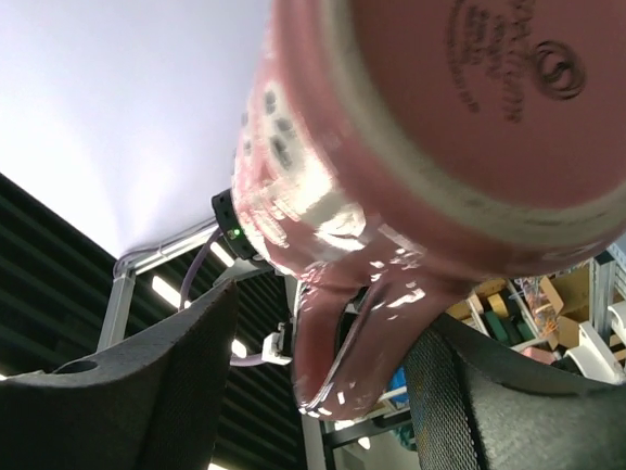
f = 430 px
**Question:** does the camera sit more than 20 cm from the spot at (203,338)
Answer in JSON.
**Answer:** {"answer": false}

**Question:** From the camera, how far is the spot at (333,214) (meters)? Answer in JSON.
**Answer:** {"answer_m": 0.079}

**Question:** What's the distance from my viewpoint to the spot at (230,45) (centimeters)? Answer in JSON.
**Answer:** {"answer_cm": 64.5}

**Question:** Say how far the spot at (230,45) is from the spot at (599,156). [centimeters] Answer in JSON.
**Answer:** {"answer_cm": 66.4}

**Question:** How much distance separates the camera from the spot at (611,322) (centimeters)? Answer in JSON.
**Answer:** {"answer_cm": 85.3}

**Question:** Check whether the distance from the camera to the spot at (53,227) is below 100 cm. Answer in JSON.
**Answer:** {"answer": false}

